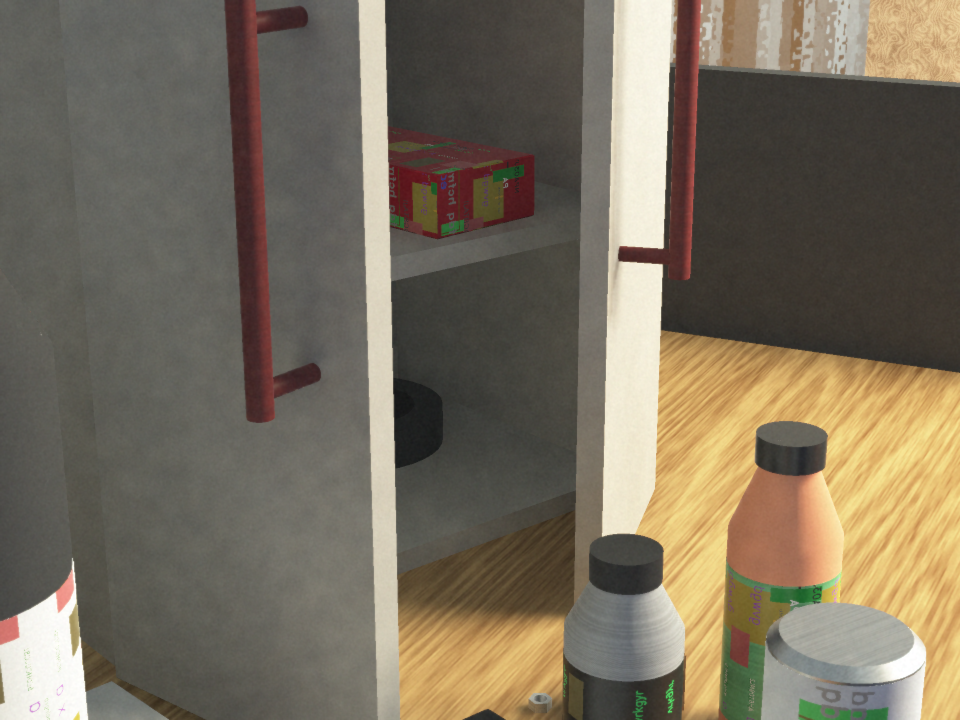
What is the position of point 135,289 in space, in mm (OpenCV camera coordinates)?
(-148, -30, 700)

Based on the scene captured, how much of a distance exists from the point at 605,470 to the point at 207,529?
215 mm

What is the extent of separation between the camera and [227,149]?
2.106 feet

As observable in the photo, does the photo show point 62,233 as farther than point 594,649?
Yes

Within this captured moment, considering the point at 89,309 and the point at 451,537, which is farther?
the point at 451,537

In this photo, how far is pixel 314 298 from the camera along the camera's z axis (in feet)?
2.077

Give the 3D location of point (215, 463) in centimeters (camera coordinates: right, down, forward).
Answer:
(-11.3, 4.4, 69.7)

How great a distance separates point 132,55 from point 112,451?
18.4 centimetres

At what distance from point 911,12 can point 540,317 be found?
105.0 centimetres

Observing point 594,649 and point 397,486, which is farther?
point 397,486

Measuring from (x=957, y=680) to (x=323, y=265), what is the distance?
382mm

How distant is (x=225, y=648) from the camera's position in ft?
2.381

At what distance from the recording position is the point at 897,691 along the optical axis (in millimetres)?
533

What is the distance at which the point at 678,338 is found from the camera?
1.287 meters

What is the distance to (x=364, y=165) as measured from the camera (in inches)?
23.62

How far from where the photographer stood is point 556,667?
0.799 metres

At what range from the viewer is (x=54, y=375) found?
0.531 metres
